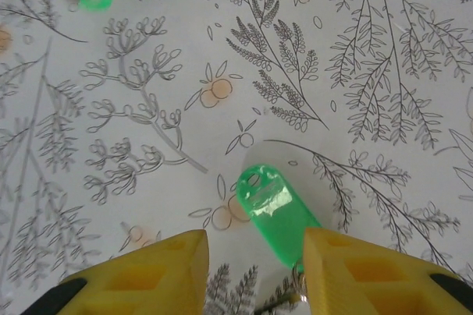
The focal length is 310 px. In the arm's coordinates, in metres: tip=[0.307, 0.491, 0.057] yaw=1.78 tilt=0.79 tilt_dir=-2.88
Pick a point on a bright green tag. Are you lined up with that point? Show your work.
Bright green tag: pixel (268, 198)
Going straight down, the gripper lands at: (260, 242)
Offset right in the picture: about 0.004 m
Offset up in the picture: about 0.018 m
Picture right, in the arm's axes = (cos(yaw), sin(yaw)) = (cos(1.78), sin(1.78)) = (-0.208, 0.978)
Picture up, in the arm's axes = (-sin(yaw), cos(yaw)) = (-0.978, -0.208)
Move = offset right * picture right + offset up * picture up = 0.004 * (-0.208, 0.978) + 0.018 * (-0.978, -0.208) = (-0.018, 0.000) m
Goal = tip + move = (0.307, 0.491) + (-0.018, 0.000) = (0.289, 0.491) m
Distance to move = sqrt((-0.018)^2 + 0.000^2) = 0.018 m
Lined up (within 0.02 m)? 0.018 < 0.02, so yes
